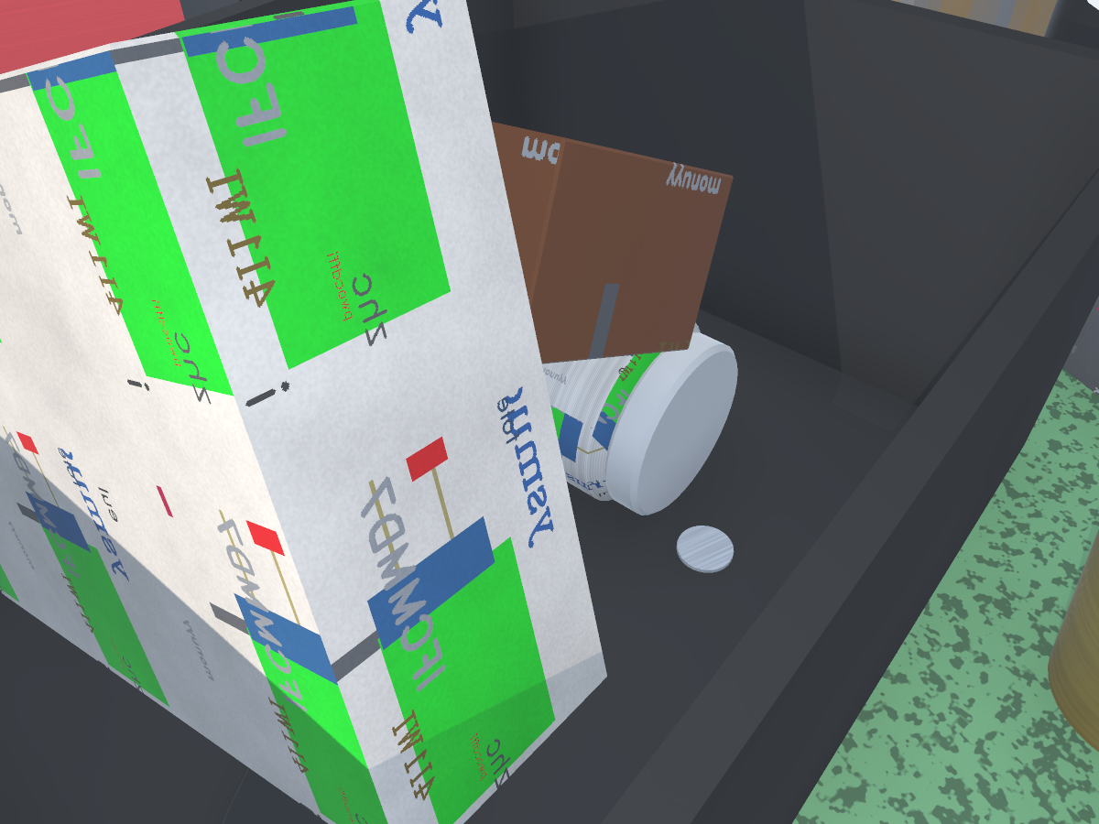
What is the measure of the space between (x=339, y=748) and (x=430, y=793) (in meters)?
0.02

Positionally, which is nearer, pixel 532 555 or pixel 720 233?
pixel 532 555

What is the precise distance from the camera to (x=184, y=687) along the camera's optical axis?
0.22 meters

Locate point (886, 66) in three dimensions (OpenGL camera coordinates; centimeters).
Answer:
(12.9, 13.3, -35.6)

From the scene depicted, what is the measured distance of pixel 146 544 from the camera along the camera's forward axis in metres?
0.19

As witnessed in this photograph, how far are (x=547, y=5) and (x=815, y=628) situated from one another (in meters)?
0.38

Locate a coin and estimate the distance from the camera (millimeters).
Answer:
(704, 548), 368 millimeters

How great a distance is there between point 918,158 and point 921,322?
0.07 m

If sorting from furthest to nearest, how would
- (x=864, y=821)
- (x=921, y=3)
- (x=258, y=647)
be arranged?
(x=921, y=3) > (x=864, y=821) > (x=258, y=647)

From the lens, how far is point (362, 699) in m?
0.16

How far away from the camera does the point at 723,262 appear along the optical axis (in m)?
0.46

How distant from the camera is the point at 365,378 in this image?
15.2 centimetres

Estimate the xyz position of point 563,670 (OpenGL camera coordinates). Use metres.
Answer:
(0.003, -0.057, -0.203)

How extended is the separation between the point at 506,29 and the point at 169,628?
1.164ft

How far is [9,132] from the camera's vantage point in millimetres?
145

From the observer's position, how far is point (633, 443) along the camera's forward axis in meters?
0.33

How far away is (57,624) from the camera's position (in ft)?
0.91

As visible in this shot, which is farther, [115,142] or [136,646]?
[136,646]
